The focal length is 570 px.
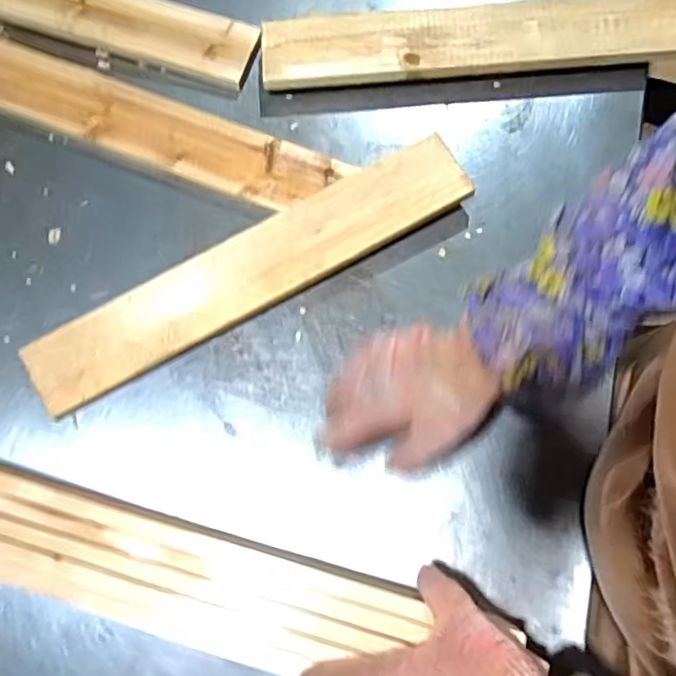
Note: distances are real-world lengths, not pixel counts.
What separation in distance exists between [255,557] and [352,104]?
488mm

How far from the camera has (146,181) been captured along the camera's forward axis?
2.065ft

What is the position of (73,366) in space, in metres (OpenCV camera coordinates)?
(-0.255, 0.028, 0.553)

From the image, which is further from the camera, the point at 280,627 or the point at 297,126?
the point at 297,126

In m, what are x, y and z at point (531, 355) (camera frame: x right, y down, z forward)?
(0.139, 0.013, 0.411)

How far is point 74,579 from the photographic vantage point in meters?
0.434

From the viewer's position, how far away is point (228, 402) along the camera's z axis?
56.0 cm

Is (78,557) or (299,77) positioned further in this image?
(299,77)

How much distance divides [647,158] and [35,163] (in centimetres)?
60.3

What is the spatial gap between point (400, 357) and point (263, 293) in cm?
18.0

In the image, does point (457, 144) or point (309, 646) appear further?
point (457, 144)

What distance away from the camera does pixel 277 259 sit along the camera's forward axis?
0.572 meters

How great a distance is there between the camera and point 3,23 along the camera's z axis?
26.59 inches

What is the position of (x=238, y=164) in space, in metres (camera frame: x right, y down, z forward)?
(-0.106, -0.185, 0.611)

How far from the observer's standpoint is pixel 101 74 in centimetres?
64.3

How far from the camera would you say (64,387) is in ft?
1.802

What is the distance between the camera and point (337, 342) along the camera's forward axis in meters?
0.569

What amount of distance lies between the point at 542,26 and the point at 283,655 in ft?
2.188

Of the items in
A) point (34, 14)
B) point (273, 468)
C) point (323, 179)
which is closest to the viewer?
point (273, 468)

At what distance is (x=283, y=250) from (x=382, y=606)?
335 mm

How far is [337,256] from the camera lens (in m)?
0.575

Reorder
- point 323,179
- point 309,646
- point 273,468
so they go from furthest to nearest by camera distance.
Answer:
1. point 323,179
2. point 273,468
3. point 309,646

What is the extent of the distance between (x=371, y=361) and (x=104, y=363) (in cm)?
26.8
